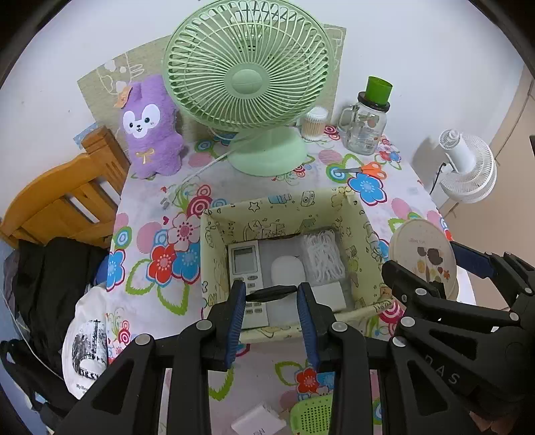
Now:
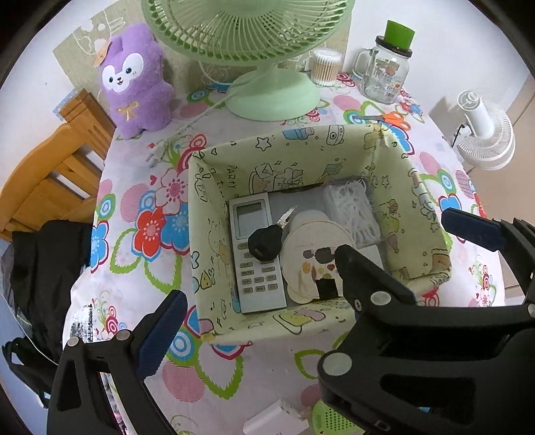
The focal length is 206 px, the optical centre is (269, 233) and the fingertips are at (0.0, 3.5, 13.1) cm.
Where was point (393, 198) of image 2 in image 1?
[354, 244]
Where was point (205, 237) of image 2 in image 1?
[211, 272]
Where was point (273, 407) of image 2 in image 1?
[257, 407]
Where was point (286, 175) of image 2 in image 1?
[271, 228]
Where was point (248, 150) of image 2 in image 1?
[243, 210]
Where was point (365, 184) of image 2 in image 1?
[334, 233]
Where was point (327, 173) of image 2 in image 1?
[303, 225]
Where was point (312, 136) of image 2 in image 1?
[290, 201]
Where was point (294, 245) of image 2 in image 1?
[275, 280]
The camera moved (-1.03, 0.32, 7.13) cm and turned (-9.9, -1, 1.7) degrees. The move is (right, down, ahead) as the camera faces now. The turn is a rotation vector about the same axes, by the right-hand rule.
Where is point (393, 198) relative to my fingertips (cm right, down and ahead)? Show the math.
Same point in image 1: (354, 244)
Lens distortion: too large to triangulate
Depth by eye ≈ 17.7 cm
Right of the camera ≈ 12.4 cm
Down from the camera ≈ -3.5 cm
From the fingertips = (right, down, depth) − fingertips = (12.4, -3.5, 17.7) − (0.0, 3.5, 13.1) = (12.4, -7.0, 4.6) cm
Between the fingers? no
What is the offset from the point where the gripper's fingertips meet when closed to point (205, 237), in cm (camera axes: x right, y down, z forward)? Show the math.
Same point in image 1: (211, 272)
Lens distortion: too large to triangulate
Depth by eye ≈ 14.4 cm
Right of the camera = (x − centre x) × depth ÷ focal length = (205 − 269) × 14.4 ÷ 206 = -4.5 cm
Down from the camera = (y − centre y) × depth ÷ focal length = (237 − 233) × 14.4 ÷ 206 = 0.3 cm
From the fingertips = (right, down, depth) − fingertips = (-4.5, 0.3, 14.4) − (0.0, 3.5, 13.1) = (-4.5, -3.2, 1.3) cm
Between the fingers? no
